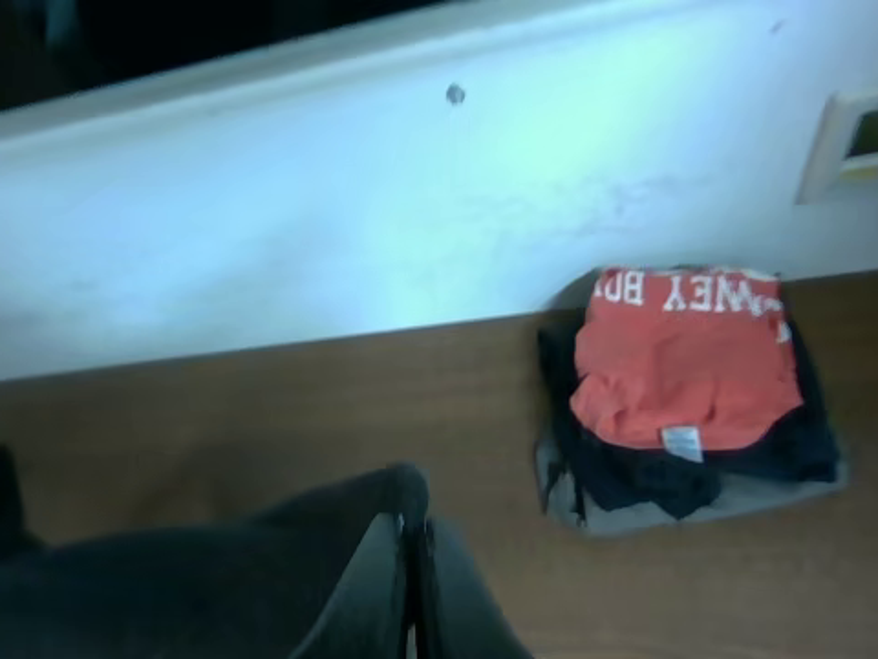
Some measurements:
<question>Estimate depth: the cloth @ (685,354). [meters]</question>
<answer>0.594 m.</answer>
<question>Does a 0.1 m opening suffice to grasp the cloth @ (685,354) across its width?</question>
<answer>No.</answer>
